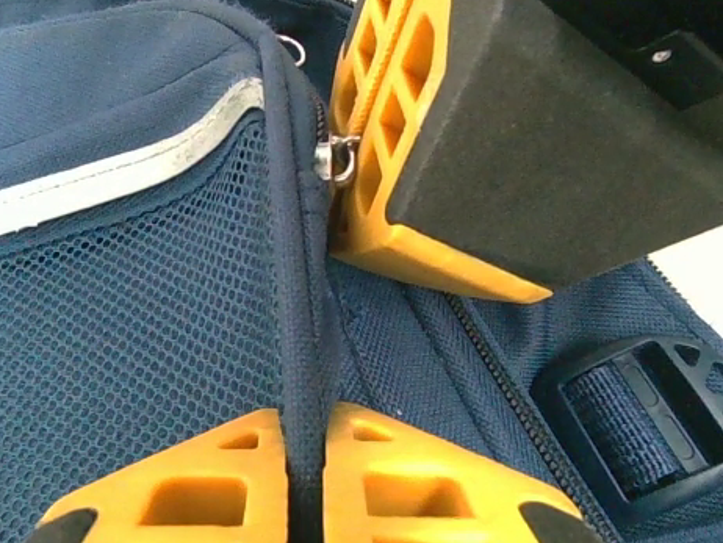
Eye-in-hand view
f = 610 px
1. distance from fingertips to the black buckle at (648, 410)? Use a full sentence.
The distance separating the black buckle at (648, 410) from the fingertips is 7.6 centimeters.
